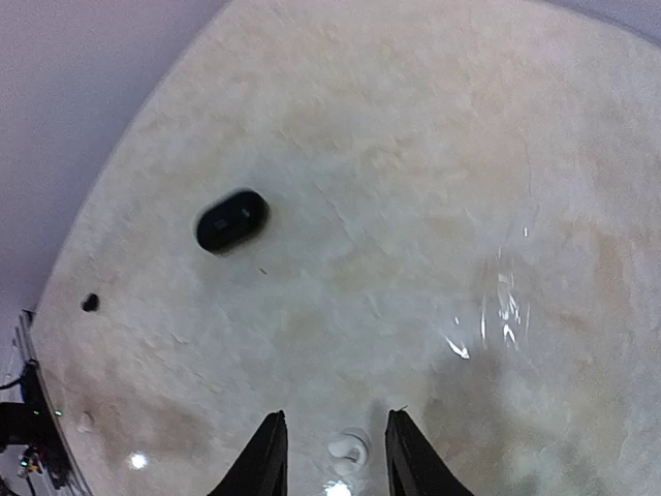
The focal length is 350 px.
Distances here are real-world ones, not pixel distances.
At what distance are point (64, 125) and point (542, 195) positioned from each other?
57.9 cm

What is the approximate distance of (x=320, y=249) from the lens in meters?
0.25

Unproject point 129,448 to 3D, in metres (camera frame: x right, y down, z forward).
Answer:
(-0.203, 0.203, 0.273)

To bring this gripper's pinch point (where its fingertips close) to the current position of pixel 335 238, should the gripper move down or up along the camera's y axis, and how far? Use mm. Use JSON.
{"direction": "up", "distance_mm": 59}

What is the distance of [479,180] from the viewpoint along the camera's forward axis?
0.713 feet

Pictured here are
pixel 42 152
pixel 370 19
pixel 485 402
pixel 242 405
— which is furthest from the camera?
pixel 42 152

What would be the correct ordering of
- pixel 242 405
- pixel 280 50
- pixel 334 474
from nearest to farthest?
pixel 334 474 → pixel 242 405 → pixel 280 50

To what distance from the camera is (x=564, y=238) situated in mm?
185

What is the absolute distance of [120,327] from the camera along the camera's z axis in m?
0.32

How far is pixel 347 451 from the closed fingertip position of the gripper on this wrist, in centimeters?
13.4

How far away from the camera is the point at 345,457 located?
200 millimetres

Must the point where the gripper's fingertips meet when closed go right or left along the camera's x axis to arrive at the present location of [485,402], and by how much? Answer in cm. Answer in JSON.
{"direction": "right", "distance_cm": 8.8}

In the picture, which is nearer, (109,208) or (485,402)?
(485,402)

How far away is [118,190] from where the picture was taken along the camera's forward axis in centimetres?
39.4

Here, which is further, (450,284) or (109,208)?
(109,208)

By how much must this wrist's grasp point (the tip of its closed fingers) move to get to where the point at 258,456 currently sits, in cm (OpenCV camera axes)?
(-1.8, -0.6, -2.5)

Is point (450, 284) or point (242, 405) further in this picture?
point (242, 405)

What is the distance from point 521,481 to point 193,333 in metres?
0.27

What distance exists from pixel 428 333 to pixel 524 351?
0.06 meters

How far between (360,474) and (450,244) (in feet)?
0.52

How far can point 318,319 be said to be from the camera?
236 millimetres

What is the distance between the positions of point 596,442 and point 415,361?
0.13m

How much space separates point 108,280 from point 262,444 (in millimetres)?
367

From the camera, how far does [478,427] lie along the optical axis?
6.90 inches

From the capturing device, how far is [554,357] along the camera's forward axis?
169 millimetres

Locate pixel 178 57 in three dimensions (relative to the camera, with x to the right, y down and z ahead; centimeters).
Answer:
(-24.7, -30.3, 47.3)

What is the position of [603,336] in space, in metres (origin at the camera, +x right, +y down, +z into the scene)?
(0.159, 0.052, 0.159)
